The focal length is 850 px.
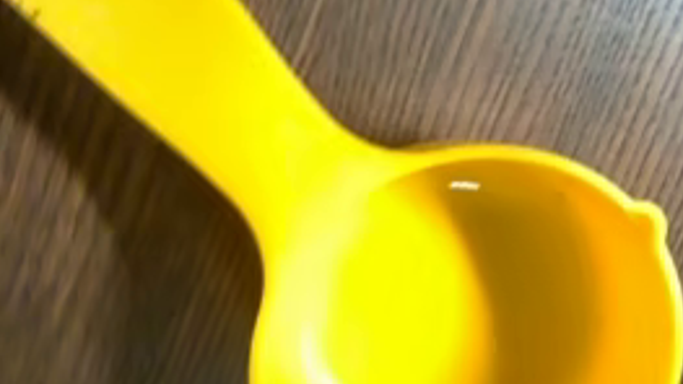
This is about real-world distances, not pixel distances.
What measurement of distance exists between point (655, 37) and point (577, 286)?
0.150ft

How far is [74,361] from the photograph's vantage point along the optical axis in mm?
138

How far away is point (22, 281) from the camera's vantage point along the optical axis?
0.133m

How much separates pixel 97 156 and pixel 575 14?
0.252 feet

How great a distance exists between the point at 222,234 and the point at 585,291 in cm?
5.8

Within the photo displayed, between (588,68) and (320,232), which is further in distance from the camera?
(588,68)

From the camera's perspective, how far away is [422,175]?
0.423 feet

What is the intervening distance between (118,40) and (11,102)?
26 mm

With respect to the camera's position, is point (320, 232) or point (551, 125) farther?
point (551, 125)

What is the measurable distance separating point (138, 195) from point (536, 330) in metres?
0.068

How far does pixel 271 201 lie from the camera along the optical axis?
0.112m

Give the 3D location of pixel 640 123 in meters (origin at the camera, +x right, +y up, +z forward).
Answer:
(0.053, 0.012, 0.146)

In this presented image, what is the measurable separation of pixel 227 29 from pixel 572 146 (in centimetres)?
6.6

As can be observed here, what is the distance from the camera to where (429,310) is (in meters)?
0.144

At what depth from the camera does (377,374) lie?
0.475 ft

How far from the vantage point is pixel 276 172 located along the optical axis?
0.111m

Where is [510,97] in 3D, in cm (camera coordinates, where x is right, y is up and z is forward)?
(2.8, 1.6, 13.9)

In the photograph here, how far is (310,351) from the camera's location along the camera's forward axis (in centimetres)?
13.4

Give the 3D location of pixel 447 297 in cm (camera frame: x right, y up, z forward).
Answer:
(1.9, -1.8, 14.4)

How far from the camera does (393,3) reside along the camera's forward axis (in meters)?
0.131
